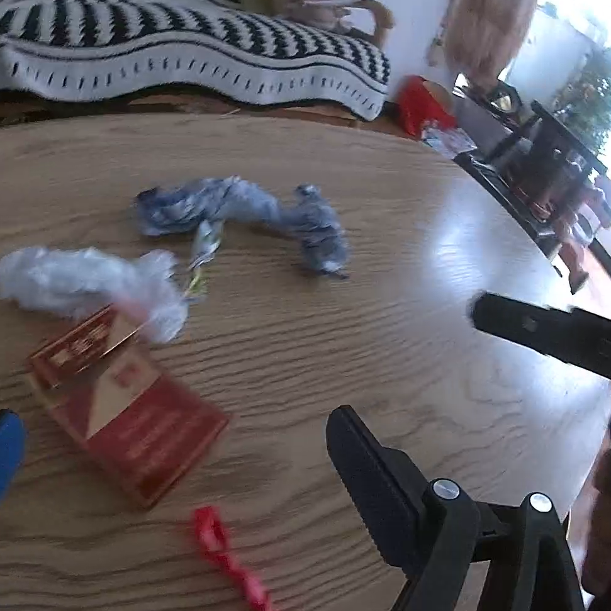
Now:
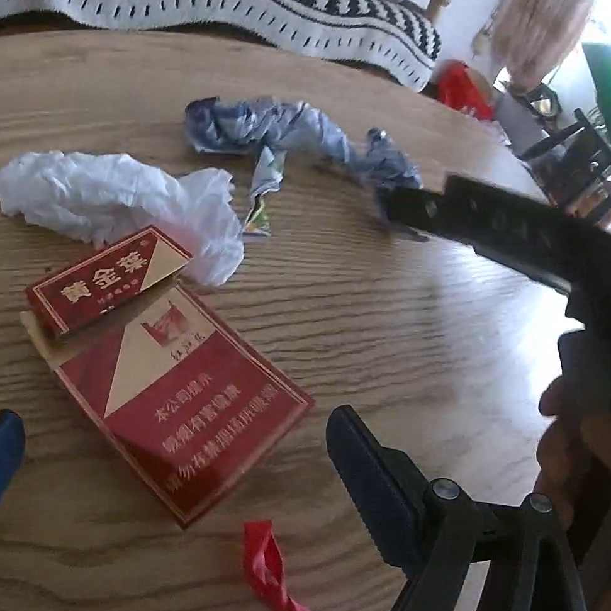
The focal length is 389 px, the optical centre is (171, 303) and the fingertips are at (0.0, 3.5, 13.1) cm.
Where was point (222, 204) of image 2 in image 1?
[163, 281]
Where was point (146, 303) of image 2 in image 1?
[110, 361]
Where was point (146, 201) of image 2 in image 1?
[107, 285]
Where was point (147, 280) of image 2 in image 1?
[110, 345]
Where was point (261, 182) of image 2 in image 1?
[197, 255]
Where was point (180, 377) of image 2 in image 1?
[137, 410]
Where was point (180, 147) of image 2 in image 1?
[134, 231]
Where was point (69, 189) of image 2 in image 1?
[50, 281]
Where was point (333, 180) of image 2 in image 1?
[266, 238]
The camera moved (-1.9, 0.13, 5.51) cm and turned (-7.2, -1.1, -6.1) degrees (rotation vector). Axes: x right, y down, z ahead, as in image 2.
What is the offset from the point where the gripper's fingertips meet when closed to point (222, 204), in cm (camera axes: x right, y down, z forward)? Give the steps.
Same point in image 1: (163, 281)
Lens distortion: small
With the camera's turn undone = (163, 281) rotated by (7.2, 1.1, 6.1) degrees = (175, 231)
Parallax in x = 175 − 222 = -47 px
Pixels from centre = 175 − 171 = 4 px
Depth = (focal length × move right − pixels from centre × move ahead) / parallax = (389 × (-1.9) − 4 × 5.51) / (-47) = (-739.1 − 22.04) / (-47) = -761.14 / (-47) = 16.2 cm
Right of the camera = (x − centre x) × depth / focal length = (222 − 171) × 16.2 / 389 = 2.1 cm
Down from the camera = (y − centre y) × depth / focal length = (204 − 303) × 16.2 / 389 = -4.1 cm
Offset = (right, down, depth) − fingertips = (2.1, -4.1, 16.2) − (0.0, 3.5, 13.1) = (2.1, -7.6, 3.1) cm
Would the fingertips close on that exact spot? no
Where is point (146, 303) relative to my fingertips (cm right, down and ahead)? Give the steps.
Same point in image 1: (110, 361)
Lens distortion: small
With the camera's turn undone = (110, 361) rotated by (7.2, 1.1, 6.1) degrees = (115, 305)
Parallax in x = 115 − 146 = -31 px
Pixels from centre = 115 − 171 = -56 px
Depth = (focal length × move right − pixels from centre × move ahead) / parallax = (389 × (-1.9) − (-56) × 5.51) / (-31) = (-739.1 − (-308.56)) / (-31) = -430.54 / (-31) = 13.9 cm
Right of the camera = (x − centre x) × depth / focal length = (146 − 171) × 13.9 / 389 = -0.9 cm
Down from the camera = (y − centre y) × depth / focal length = (303 − 303) × 13.9 / 389 = 0.0 cm
Offset = (right, down, depth) − fingertips = (-0.9, 0.0, 13.9) − (0.0, 3.5, 13.1) = (-0.9, -3.5, 0.8) cm
Would the fingertips close on that exact spot? no
